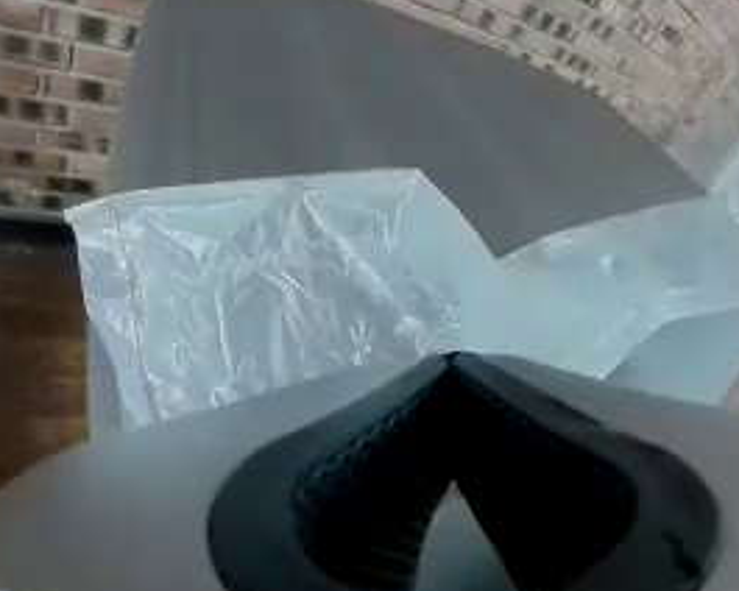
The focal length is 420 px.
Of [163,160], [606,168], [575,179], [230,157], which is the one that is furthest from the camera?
[606,168]

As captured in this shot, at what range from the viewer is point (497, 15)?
74.3 cm

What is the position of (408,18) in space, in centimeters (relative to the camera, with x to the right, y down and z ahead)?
(5.7, -51.1, 66.7)

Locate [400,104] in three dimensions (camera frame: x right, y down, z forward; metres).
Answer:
(0.028, -0.203, 0.421)

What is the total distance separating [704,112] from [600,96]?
0.918 meters

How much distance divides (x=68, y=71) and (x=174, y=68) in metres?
0.521

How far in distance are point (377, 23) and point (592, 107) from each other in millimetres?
602

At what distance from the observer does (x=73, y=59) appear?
59.3 centimetres

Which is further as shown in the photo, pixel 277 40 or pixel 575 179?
pixel 575 179

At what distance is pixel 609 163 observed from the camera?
60.8cm

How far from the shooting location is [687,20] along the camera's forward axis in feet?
2.992

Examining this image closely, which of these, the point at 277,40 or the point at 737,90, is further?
the point at 737,90

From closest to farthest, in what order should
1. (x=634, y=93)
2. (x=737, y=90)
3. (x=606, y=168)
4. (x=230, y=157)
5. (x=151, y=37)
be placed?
(x=230, y=157), (x=151, y=37), (x=606, y=168), (x=634, y=93), (x=737, y=90)

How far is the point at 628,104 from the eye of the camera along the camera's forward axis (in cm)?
118.5

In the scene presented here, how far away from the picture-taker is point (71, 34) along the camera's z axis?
0.554 m

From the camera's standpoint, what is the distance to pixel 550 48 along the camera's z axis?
34.10 inches

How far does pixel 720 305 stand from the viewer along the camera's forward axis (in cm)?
23.5

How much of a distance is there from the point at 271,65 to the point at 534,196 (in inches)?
11.72

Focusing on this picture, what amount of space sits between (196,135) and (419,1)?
0.648 metres

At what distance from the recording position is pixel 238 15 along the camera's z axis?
1.285ft

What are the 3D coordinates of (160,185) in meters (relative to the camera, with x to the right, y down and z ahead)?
(-0.119, -0.054, 0.228)

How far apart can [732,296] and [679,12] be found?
4.214 ft

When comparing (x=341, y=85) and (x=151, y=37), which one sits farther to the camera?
(x=341, y=85)
